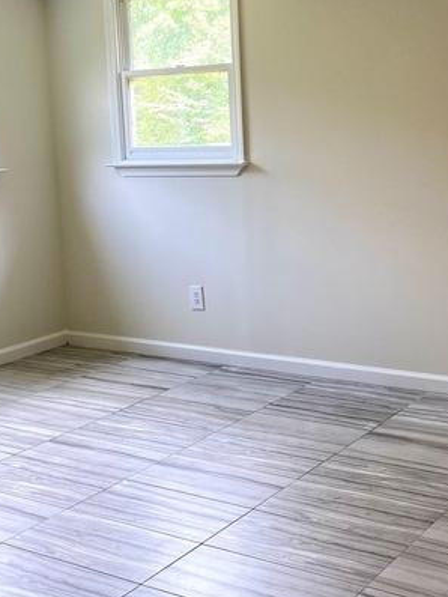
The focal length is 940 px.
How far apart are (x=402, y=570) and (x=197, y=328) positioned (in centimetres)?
269

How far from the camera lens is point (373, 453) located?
3.92 meters

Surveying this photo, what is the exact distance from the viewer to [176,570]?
304 centimetres

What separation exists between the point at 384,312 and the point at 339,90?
3.72 feet

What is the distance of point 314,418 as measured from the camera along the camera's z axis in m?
4.39

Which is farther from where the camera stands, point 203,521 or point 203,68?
point 203,68

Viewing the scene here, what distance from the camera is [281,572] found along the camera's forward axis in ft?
9.80

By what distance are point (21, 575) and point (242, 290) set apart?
7.96 feet

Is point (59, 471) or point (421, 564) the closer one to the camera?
point (421, 564)

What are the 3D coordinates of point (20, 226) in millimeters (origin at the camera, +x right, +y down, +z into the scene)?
(-1216, -436, 5701)

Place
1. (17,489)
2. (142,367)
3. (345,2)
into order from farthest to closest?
(142,367)
(345,2)
(17,489)

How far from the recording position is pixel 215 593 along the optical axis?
2.89 meters

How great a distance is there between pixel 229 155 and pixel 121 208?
2.75 feet

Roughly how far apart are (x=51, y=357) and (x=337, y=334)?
187cm

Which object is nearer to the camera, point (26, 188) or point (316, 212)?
point (316, 212)

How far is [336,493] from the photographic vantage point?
355cm

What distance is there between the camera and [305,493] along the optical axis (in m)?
3.57

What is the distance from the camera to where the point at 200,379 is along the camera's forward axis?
5129 millimetres

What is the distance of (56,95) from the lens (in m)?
5.77

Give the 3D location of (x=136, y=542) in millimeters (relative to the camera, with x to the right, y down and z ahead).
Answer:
(-295, 822, 3269)

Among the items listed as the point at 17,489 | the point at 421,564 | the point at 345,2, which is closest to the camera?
the point at 421,564

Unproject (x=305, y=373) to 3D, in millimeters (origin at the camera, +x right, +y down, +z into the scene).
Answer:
(443, 402, 5074)

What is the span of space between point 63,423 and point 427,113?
2272mm
